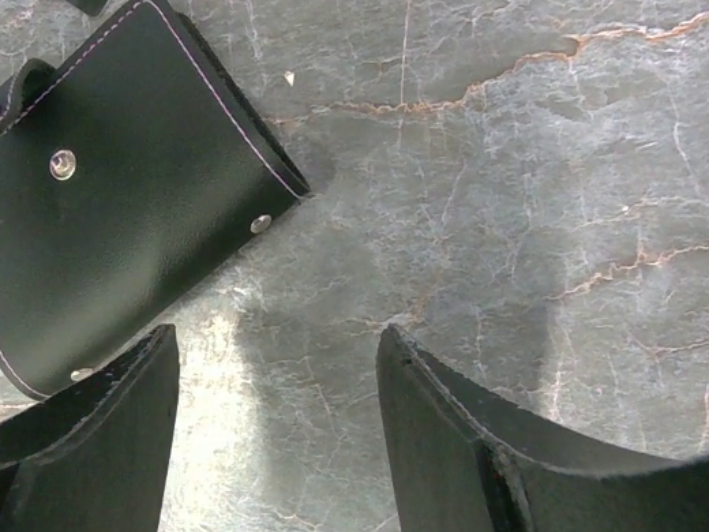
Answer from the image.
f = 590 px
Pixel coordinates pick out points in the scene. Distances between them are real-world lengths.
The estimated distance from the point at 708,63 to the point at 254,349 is 0.139 meters.
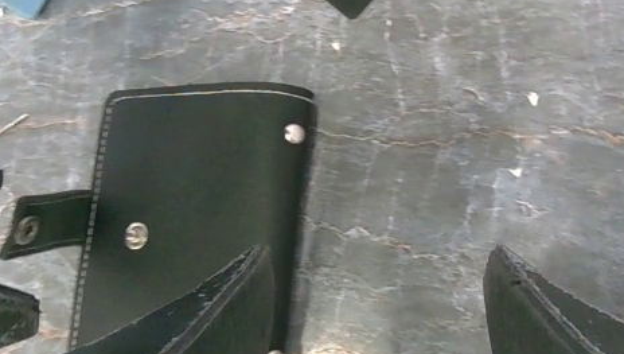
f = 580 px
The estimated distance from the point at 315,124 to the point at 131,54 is 0.091 meters.
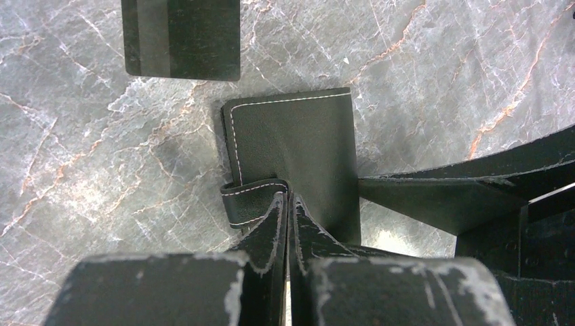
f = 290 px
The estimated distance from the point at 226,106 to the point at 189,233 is 0.071 meters.
